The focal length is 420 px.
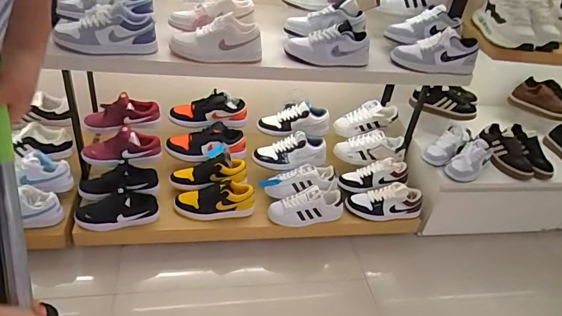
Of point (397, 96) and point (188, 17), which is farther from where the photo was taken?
point (397, 96)

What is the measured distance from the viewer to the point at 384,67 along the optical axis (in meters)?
1.23

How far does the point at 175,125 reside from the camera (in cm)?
151.9

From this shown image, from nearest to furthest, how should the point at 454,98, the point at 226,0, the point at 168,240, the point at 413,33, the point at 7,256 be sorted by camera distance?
the point at 7,256, the point at 226,0, the point at 413,33, the point at 168,240, the point at 454,98

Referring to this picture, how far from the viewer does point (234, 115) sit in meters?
1.53

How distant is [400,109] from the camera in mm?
1710

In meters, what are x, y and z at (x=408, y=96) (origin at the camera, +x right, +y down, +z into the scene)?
(0.512, -0.248, 1.683)

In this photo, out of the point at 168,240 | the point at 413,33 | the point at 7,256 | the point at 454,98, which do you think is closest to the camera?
the point at 7,256

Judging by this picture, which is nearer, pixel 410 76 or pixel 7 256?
pixel 7 256

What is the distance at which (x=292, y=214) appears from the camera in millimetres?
1402

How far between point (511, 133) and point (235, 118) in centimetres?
103.2

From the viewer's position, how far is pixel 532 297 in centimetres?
186.9

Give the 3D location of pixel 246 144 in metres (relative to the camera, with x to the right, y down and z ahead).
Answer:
(-0.126, -0.050, 1.507)

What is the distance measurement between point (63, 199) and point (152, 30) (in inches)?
24.66

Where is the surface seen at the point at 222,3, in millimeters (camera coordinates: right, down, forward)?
(-153, -408, 1103)

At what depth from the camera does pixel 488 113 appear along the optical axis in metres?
1.67

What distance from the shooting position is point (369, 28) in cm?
126.9

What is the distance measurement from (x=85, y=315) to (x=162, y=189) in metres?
0.45

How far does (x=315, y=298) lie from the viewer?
54.97 inches

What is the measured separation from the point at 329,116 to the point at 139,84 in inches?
27.83

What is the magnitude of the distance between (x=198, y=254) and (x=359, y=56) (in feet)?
2.78

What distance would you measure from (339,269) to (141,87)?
3.163 feet

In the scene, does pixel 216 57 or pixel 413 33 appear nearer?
pixel 216 57
